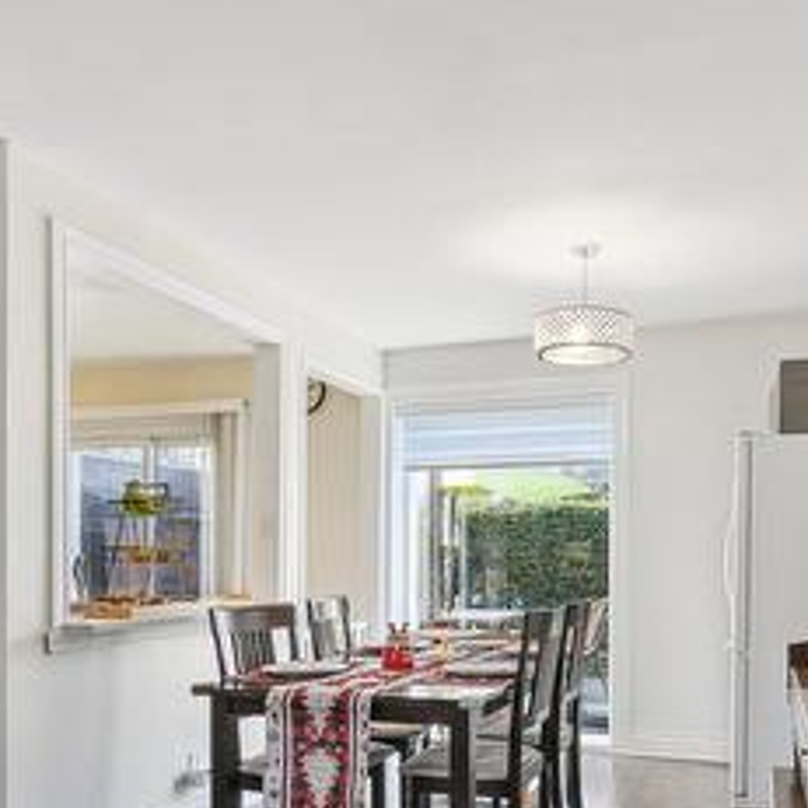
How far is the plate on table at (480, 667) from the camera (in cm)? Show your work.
Edge pixels: (442, 671), (518, 668)
Physical size ~ 26.5 cm
Size in pixels = sqrt((518 - 442)**2 + (671 - 668)**2) = 76 px
Focal length ~ 910 px
Depth = focal length * physical size / size in pixels = 910 * 26.5 / 76 = 317.3 cm
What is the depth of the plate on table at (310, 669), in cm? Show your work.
Edge pixels: (258, 672), (349, 669)
Physical size ~ 30.9 cm
Size in pixels = sqrt((349 - 258)**2 + (672 - 669)**2) = 91 px
Depth = focal length * physical size / size in pixels = 910 * 30.9 / 91 = 309.0 cm
